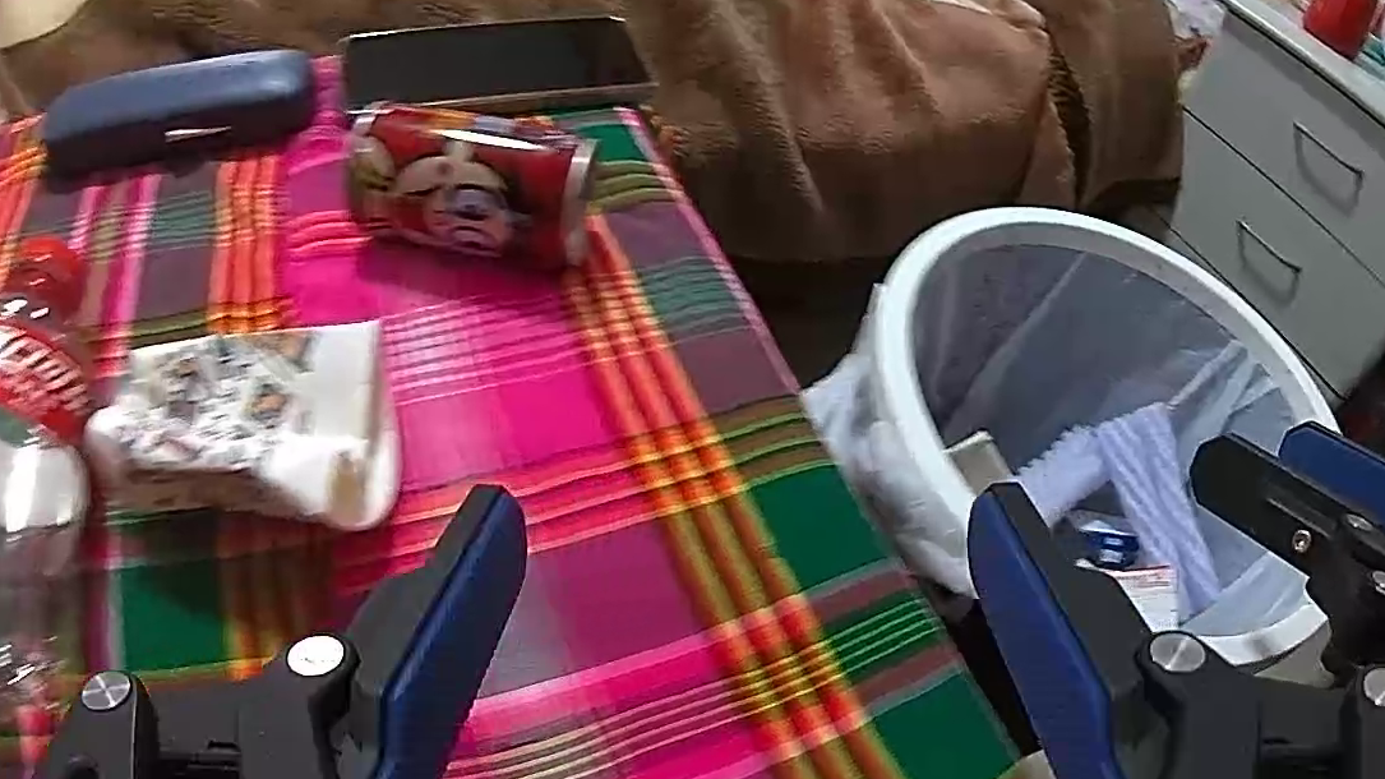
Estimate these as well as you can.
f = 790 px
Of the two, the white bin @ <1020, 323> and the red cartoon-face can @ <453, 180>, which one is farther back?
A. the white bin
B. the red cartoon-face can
A
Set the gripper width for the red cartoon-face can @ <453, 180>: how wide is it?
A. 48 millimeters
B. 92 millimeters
A
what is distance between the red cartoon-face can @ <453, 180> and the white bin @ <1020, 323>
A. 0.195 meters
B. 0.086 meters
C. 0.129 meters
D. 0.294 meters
D
